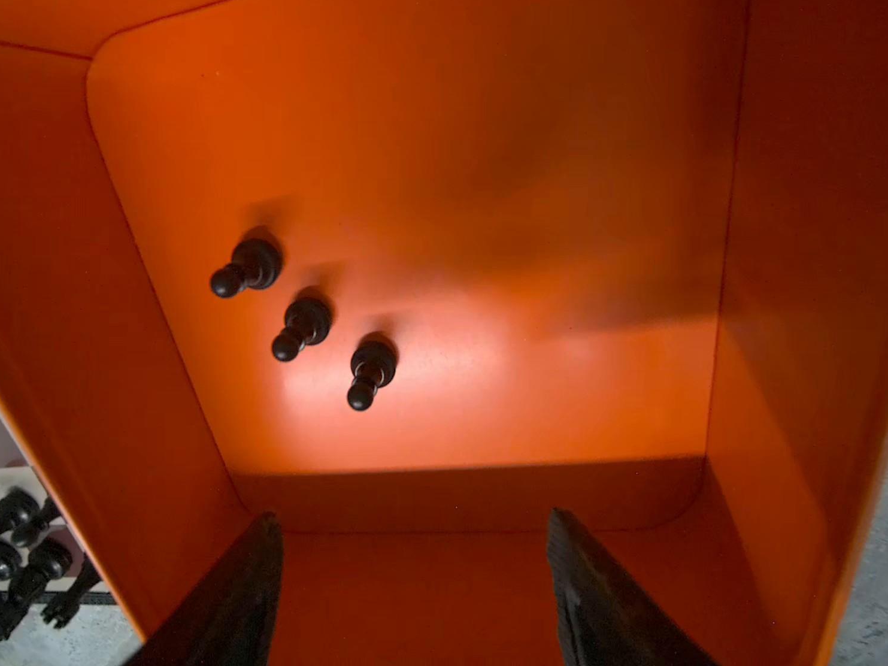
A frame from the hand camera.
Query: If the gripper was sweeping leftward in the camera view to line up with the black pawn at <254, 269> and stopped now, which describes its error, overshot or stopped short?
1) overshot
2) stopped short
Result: 2) stopped short
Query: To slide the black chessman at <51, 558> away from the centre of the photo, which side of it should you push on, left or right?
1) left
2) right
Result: 2) right
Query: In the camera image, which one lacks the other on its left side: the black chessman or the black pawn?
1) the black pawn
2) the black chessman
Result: 2) the black chessman
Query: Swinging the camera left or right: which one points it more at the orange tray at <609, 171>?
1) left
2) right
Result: 2) right
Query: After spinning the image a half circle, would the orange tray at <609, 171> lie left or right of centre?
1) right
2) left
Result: 2) left
